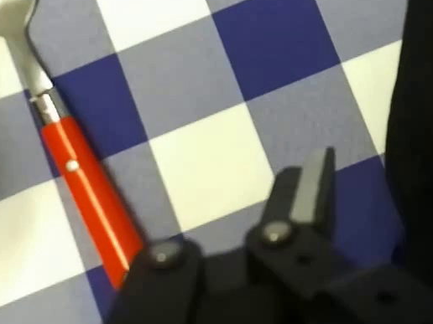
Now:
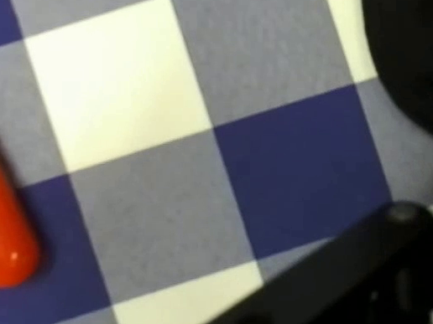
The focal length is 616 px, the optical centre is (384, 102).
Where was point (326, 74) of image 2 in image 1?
[358, 149]
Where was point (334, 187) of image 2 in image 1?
[368, 231]
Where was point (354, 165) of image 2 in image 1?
[381, 213]
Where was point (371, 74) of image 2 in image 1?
[389, 148]
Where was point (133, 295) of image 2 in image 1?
hidden
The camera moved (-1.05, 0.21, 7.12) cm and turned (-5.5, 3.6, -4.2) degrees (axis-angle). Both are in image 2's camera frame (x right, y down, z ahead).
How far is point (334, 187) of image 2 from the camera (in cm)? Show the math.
Match in image 1: (368, 231)
Lens distortion: small
Without the rotation = (368, 231) rotated by (5.5, -3.6, 4.2) degrees = (323, 168)
Disparity in y = 168 - 187 = -19 px
Pixels from centre = 168 - 102 = 66 px
Depth = (focal length * move down - pixels from centre * move ahead) / disparity = (616 * 0.21 - 66 * 7.12) / (-19) = (129.36 - 469.92) / (-19) = -340.56 / (-19) = 17.9 cm
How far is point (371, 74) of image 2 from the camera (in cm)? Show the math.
Match in image 1: (389, 148)
Lens distortion: small
Without the rotation = (389, 148) rotated by (5.5, -3.6, 4.2) degrees = (349, 88)
Disparity in x = 349 - 371 = -22 px
Pixels from centre = 349 - 384 = -35 px
Depth = (focal length * move right - pixels from centre * move ahead) / disparity = (616 * (-1.05) - (-35) * 7.12) / (-22) = (-646.8 - (-249.2)) / (-22) = -397.6 / (-22) = 18.1 cm
